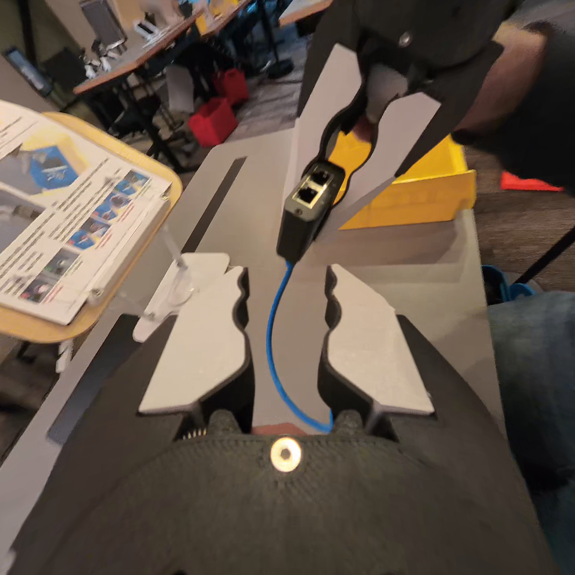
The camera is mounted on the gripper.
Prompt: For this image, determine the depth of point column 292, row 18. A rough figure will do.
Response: That's 132 centimetres.

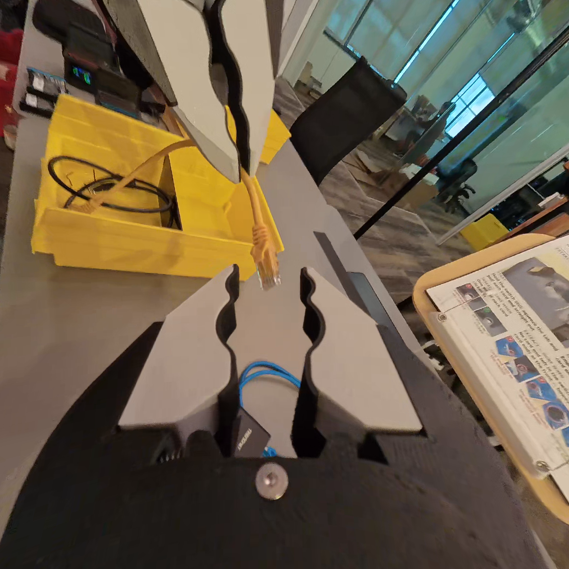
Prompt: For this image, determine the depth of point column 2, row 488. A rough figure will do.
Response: That's 19 centimetres.

